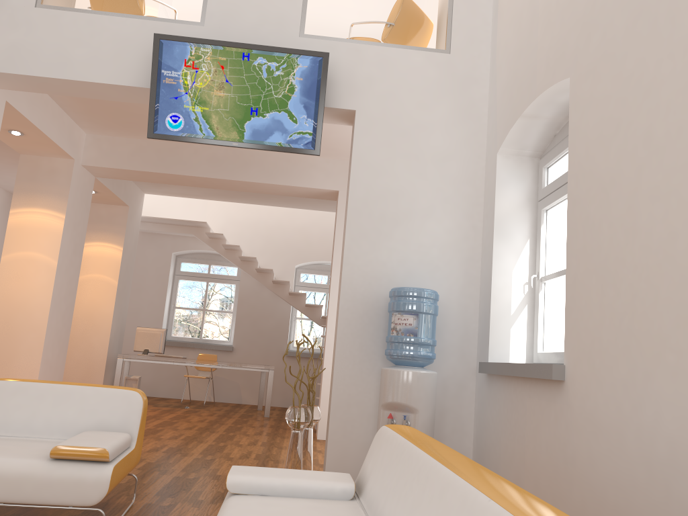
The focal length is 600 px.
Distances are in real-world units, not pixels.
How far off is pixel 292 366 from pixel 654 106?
907 cm

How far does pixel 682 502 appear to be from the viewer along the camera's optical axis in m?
2.08

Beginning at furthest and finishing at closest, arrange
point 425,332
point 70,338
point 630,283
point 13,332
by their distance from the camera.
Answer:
1. point 70,338
2. point 13,332
3. point 425,332
4. point 630,283

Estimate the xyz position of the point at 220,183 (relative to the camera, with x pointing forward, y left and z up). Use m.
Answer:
(7.51, 1.56, 0.94)

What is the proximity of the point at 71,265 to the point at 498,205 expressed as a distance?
17.2 feet

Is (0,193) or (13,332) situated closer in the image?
(13,332)

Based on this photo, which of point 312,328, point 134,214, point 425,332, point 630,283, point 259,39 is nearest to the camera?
point 630,283

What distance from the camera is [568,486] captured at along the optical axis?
116 inches

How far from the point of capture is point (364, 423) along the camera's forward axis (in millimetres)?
4574

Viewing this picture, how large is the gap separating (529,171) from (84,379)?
712cm

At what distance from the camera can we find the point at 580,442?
113 inches

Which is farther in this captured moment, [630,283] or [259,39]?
[259,39]

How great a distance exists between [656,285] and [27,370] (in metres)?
6.49

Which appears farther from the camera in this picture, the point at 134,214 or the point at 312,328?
the point at 312,328

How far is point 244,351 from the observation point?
35.7ft

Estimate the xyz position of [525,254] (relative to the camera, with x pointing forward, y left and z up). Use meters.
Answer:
(4.56, -1.39, 0.02)

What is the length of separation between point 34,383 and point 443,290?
9.69ft

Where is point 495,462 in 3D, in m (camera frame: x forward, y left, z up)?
(4.04, -1.03, -1.39)

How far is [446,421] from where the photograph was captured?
4.62 m

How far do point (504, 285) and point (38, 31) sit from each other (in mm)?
4295

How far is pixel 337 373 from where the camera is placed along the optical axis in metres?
4.62

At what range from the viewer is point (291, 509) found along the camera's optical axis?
221cm

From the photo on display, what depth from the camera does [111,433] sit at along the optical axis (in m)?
3.25
